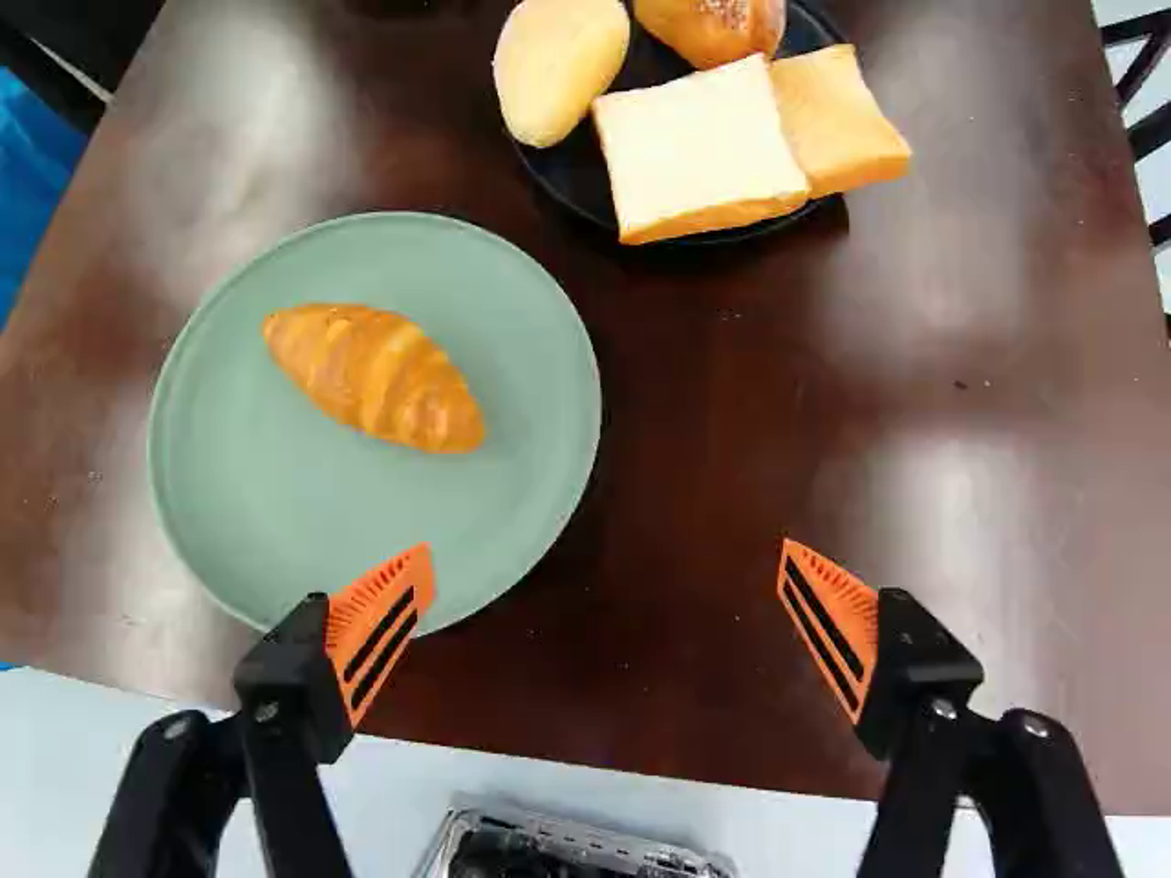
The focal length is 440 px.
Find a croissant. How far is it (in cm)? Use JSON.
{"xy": [368, 366], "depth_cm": 22.4}
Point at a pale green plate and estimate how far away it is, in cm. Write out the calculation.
Location: (282, 503)
Edge pixels: (151, 416), (599, 426)
Apparent size = √((599 − 151)² + (426 − 416)²) = 448 px
True size ≈ 26.1 cm
Distance = focal length × true size ÷ apparent size = 440 × 26.1 ÷ 448 = 25.6 cm
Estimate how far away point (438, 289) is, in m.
0.273
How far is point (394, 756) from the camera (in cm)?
93.0
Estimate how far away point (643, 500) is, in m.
0.258
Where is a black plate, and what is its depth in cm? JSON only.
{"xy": [568, 169], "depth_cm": 29.5}
